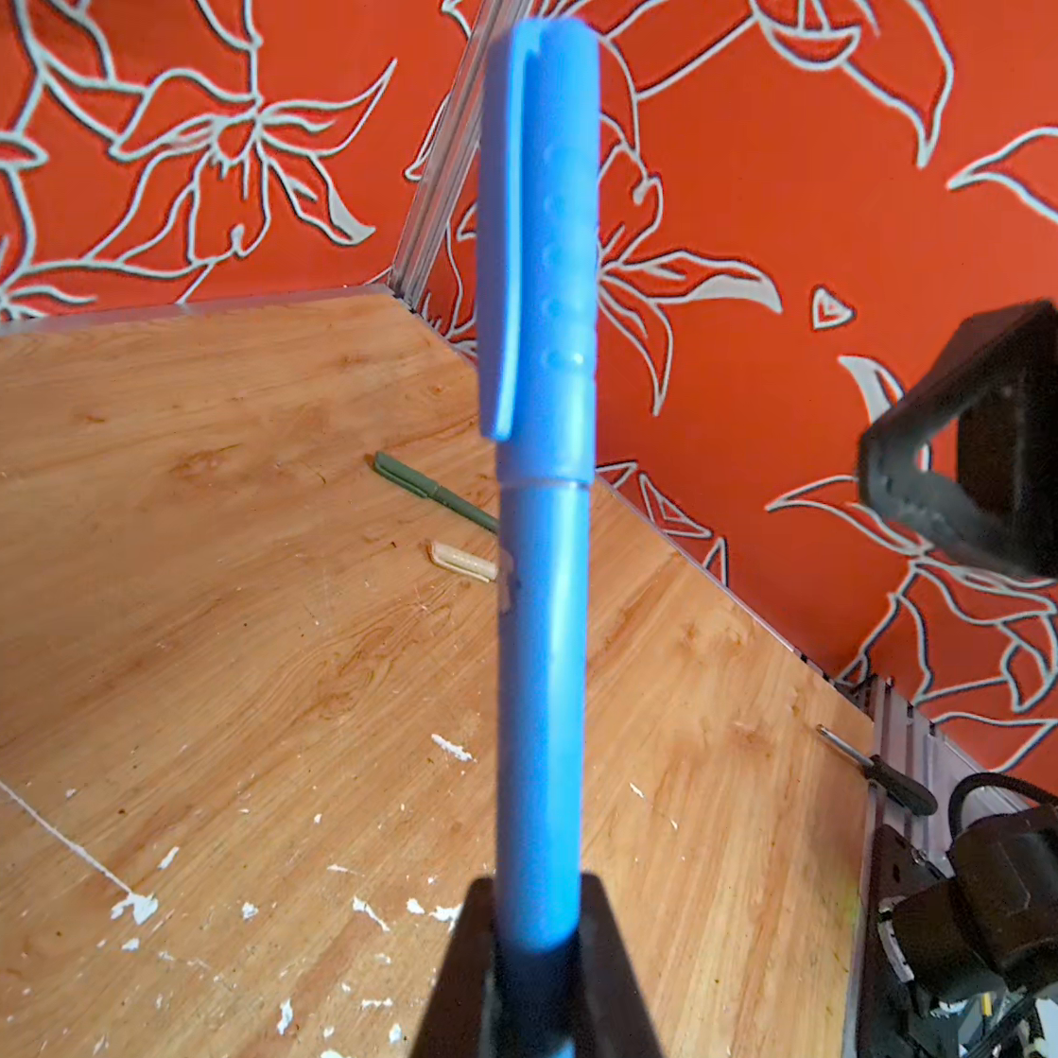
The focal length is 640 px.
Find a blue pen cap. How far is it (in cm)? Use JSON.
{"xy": [541, 108], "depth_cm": 7.7}
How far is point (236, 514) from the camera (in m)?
0.442
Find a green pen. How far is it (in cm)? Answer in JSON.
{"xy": [396, 470], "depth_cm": 54.4}
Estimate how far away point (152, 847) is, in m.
0.294
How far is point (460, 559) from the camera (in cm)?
50.8
